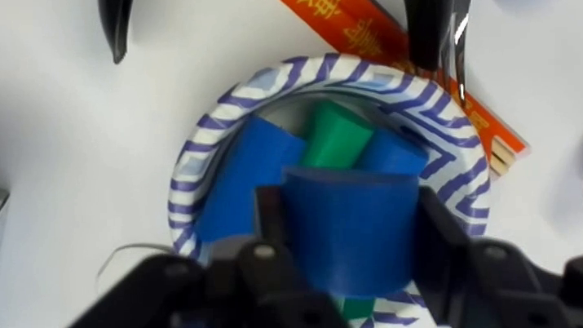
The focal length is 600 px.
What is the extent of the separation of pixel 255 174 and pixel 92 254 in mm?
111

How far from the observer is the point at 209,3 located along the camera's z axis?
27.3 cm

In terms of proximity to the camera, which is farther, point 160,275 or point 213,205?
point 213,205

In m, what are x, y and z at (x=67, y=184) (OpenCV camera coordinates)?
(-0.115, 0.011, 0.298)

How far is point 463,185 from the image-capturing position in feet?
0.955

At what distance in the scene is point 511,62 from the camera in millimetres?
301

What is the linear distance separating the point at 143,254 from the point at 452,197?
0.162 m

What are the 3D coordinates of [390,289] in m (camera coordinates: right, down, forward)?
(0.025, 0.032, 0.156)

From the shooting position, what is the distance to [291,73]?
25.2 centimetres

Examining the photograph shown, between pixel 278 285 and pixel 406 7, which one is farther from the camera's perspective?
pixel 406 7

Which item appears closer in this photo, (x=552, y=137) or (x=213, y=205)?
(x=213, y=205)

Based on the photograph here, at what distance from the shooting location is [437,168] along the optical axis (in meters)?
0.301

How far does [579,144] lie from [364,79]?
0.133m

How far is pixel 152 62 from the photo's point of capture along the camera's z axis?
0.280 metres

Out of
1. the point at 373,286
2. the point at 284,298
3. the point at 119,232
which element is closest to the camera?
the point at 284,298

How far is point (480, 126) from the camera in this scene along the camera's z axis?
0.310m

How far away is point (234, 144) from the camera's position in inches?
10.84

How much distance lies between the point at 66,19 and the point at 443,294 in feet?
0.690

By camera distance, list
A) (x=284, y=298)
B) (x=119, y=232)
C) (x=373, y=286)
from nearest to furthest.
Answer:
(x=284, y=298) → (x=373, y=286) → (x=119, y=232)

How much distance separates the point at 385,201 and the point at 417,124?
0.142 m

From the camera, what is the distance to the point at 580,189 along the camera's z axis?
13.06 inches

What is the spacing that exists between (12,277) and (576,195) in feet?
1.001

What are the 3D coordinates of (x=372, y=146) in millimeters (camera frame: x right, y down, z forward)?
(37, -8, 283)
